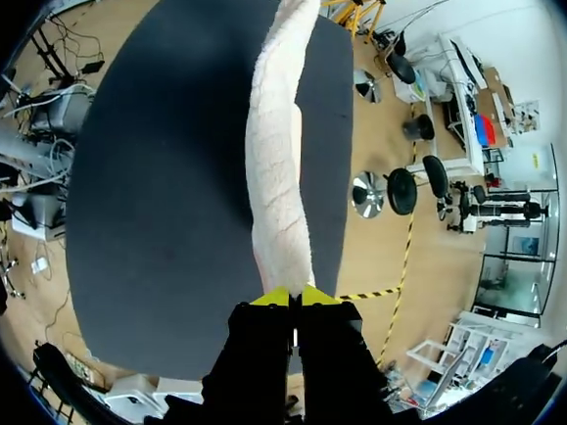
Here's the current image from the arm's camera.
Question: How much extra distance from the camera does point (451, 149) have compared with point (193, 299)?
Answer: Point (451, 149) sits 1.60 m further back.

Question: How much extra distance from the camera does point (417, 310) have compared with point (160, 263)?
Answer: Point (417, 310) sits 1.36 m further back.

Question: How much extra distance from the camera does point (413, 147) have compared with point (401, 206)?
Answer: Point (413, 147) sits 0.52 m further back.

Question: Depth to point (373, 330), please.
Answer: 1.49 m.

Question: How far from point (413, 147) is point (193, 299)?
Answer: My estimate is 2.06 m.

